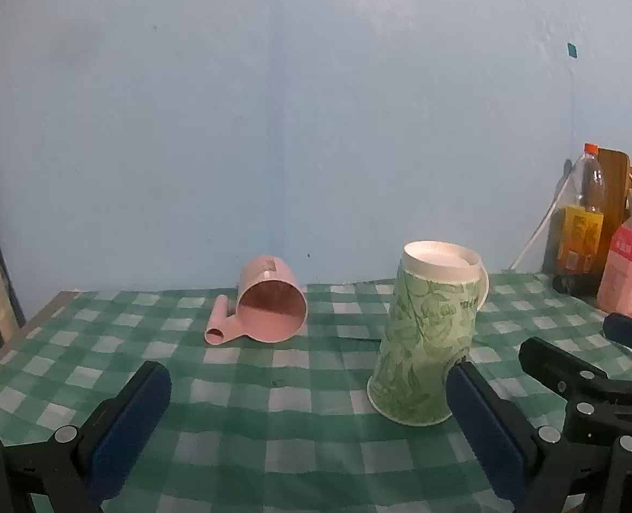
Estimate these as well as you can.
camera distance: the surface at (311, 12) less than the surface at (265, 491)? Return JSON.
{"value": false}
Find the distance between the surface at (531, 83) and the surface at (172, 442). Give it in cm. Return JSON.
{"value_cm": 71.3}
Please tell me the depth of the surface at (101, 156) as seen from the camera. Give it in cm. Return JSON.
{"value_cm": 39.2}
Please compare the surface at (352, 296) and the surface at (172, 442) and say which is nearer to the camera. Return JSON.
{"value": "surface at (172, 442)"}
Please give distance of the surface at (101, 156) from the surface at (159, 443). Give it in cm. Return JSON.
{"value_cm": 39.4}
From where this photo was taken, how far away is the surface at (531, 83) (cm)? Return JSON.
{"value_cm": 44.4}
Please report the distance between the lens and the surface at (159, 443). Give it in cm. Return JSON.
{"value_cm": 20.2}
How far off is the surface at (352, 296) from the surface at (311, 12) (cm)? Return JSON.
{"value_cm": 41.5}
